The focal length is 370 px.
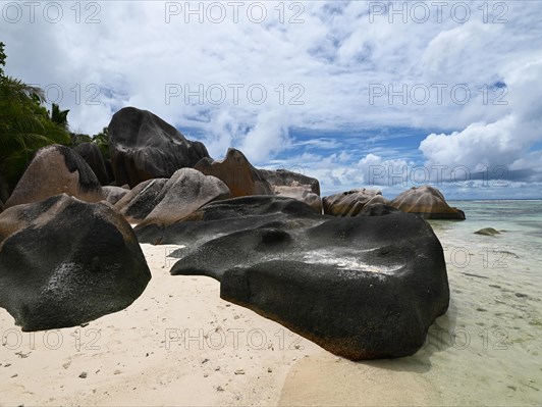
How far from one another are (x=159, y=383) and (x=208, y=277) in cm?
210

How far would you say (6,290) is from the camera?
11.6ft

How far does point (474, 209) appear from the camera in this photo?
36.2 meters

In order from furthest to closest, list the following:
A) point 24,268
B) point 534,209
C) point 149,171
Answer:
1. point 534,209
2. point 149,171
3. point 24,268

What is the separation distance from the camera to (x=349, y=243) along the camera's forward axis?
15.3ft

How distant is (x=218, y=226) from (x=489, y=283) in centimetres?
447

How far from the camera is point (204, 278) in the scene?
438 centimetres

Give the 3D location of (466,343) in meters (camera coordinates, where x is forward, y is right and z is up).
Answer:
(3.52, 1.86, -1.33)

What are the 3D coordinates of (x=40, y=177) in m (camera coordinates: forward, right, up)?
(9.04, -5.76, 0.64)

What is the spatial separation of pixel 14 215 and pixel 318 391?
13.5 feet

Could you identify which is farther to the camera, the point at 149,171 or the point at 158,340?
the point at 149,171

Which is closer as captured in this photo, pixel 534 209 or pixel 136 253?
pixel 136 253

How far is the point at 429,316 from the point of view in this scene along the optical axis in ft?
11.4

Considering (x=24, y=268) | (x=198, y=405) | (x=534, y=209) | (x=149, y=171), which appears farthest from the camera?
(x=534, y=209)

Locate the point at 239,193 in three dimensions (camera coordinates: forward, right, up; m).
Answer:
(13.31, -1.14, 0.37)

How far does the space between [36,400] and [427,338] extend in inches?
123

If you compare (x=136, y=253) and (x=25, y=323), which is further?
(x=136, y=253)

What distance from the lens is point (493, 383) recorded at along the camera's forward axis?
2844mm

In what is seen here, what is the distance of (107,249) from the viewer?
12.1ft

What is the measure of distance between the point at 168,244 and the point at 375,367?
4.61 metres

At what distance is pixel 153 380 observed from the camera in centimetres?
237

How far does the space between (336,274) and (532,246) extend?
32.1 feet

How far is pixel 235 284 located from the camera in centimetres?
375
